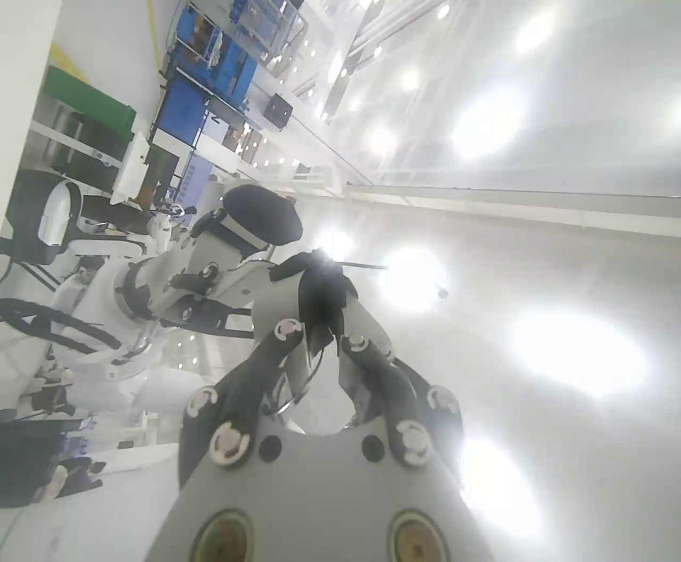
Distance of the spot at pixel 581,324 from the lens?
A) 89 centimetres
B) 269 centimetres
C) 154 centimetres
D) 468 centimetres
B)
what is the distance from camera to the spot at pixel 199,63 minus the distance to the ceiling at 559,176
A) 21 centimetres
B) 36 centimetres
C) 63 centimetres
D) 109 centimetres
D)
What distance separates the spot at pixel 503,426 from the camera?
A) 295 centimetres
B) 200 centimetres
A)
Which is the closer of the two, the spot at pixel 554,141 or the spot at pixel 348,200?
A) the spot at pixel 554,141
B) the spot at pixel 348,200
A)
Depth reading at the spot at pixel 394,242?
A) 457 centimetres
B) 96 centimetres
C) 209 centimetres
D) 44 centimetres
A)
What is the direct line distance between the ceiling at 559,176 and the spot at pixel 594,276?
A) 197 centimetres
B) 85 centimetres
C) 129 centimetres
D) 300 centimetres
C)
